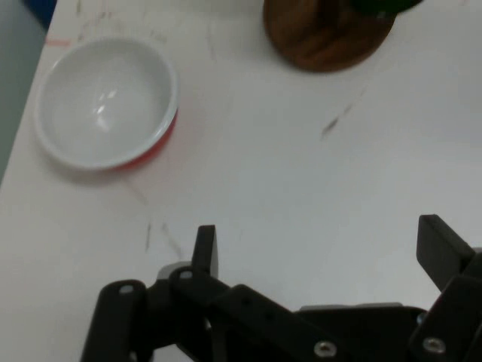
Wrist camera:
Q1. Set the gripper width for the bowl: how wide is it?
A1. 143 millimeters.

Q2. Camera-to-bowl range?
A2. 498 millimeters.

